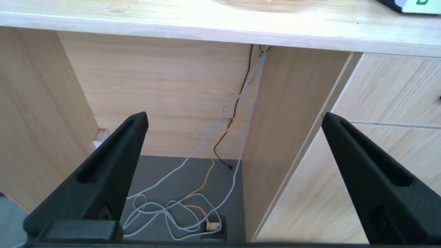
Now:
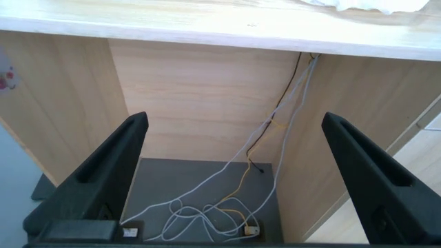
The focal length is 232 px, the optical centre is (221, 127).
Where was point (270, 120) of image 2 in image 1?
[231, 115]
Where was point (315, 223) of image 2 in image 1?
[263, 218]
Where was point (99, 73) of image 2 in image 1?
[46, 67]
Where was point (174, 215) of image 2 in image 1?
[137, 210]
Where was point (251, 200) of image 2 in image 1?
[214, 196]
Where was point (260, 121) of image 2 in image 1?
[223, 117]
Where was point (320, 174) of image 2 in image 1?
[266, 169]
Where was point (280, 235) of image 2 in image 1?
[242, 231]
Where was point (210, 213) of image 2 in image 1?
[173, 209]
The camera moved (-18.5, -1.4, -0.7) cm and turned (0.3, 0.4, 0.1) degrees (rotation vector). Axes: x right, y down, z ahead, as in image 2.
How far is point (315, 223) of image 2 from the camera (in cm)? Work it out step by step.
In image 1: (263, 218)
Lens distortion: small
Corrected for the turn = (263, 218) rotated by (-0.3, -0.4, -0.1) degrees = (262, 219)
Parallax in x = 262 − 315 = -53 px
Pixels from centre = 262 − 221 = 41 px
Depth = (focal length × move right − pixels from centre × move ahead) / parallax = (232 × (-18.5) − 41 × (-0.7)) / (-53) = (-4292 − (-28.7)) / (-53) = -4263.3 / (-53) = 80.4 cm
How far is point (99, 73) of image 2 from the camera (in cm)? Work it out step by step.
In image 1: (46, 67)
Lens distortion: small
Corrected for the turn = (46, 67) rotated by (-0.3, -0.4, -0.1) degrees = (44, 68)
Parallax in x = 44 − 99 = -55 px
Pixels from centre = 44 − 221 = -177 px
Depth = (focal length × move right − pixels from centre × move ahead) / parallax = (232 × (-18.5) − (-177) × (-0.7)) / (-55) = (-4292 − 123.9) / (-55) = -4415.9 / (-55) = 80.3 cm
